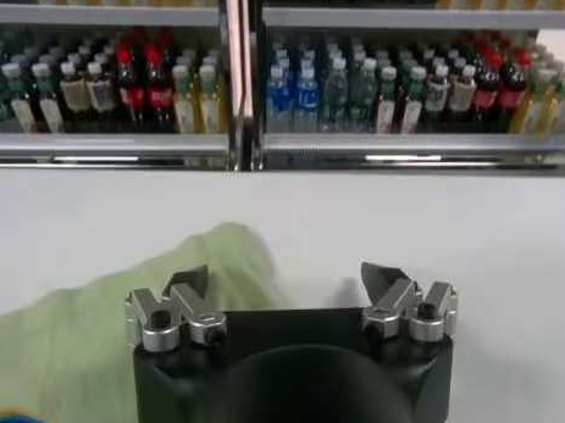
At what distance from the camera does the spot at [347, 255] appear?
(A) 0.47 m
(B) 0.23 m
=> B
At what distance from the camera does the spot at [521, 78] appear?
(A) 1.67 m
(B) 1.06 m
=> B
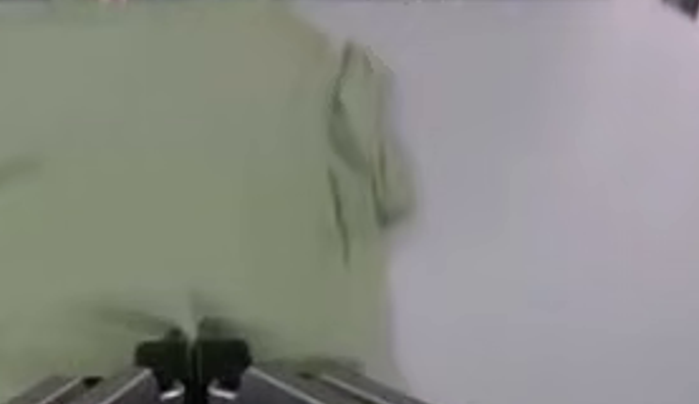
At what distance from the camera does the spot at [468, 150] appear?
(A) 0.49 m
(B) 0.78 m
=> A
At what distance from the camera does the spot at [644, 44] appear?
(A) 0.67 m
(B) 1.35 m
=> A
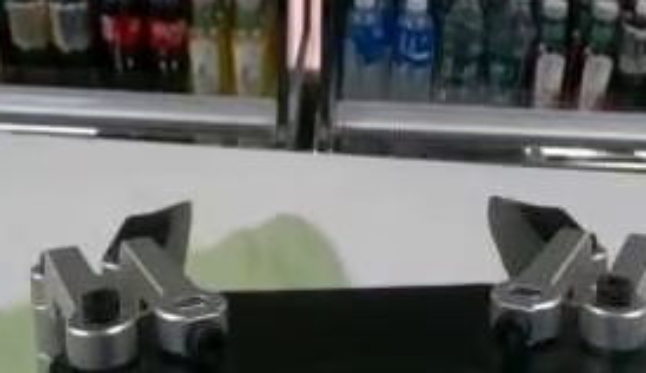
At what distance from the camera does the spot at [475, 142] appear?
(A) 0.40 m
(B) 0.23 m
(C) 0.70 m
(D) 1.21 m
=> D
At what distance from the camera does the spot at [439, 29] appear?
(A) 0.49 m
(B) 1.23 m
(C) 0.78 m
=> B
